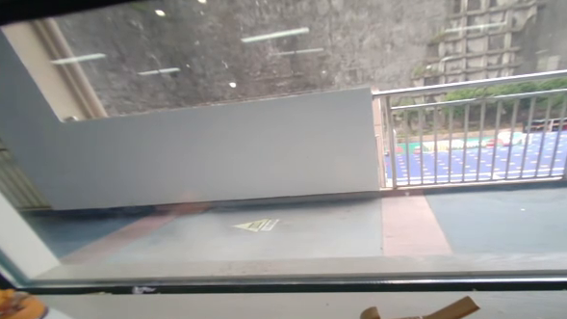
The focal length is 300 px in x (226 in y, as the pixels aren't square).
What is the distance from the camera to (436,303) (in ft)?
1.408

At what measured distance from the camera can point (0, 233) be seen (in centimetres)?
87.0

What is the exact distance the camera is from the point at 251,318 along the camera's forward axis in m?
0.473

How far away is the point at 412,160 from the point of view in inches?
107.03

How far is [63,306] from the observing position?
0.660m

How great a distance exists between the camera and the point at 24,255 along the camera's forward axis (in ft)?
2.862

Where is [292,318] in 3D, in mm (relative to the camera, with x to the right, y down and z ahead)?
(11, 356, 455)

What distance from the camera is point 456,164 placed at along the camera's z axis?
260.5cm

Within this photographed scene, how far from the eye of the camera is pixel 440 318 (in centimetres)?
31.5

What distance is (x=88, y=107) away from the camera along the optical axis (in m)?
3.577

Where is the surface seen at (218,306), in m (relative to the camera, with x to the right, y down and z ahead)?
(-0.126, 0.364, 0.529)
